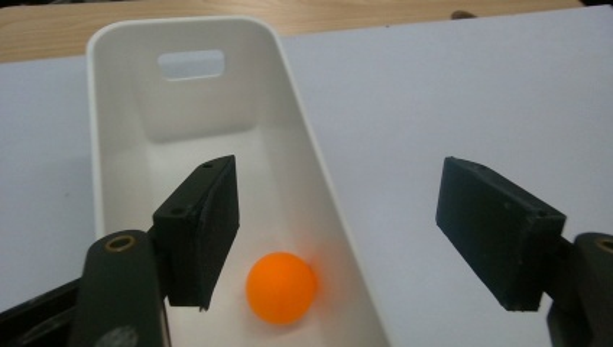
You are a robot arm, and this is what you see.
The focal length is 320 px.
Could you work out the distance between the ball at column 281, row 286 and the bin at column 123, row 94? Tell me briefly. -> It's about 0.150 m.
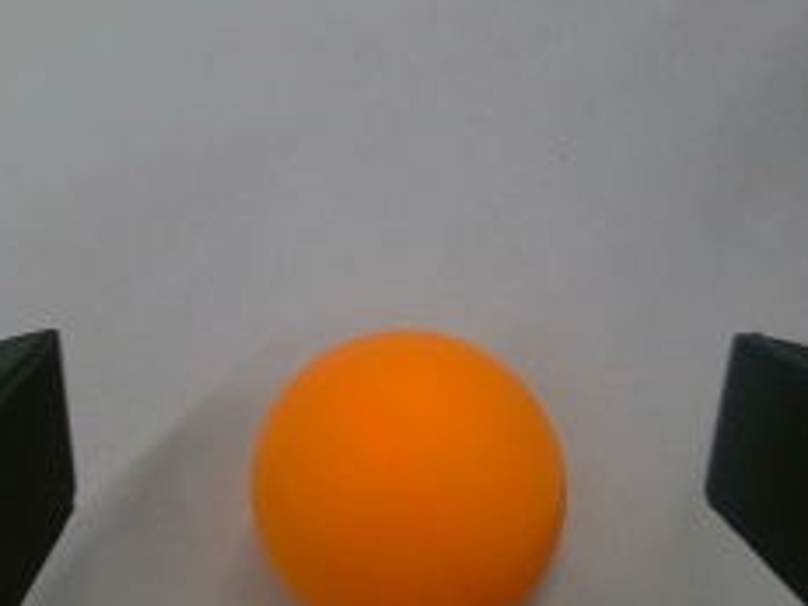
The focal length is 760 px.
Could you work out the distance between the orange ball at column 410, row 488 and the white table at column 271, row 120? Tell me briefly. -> It's about 0.104 m.
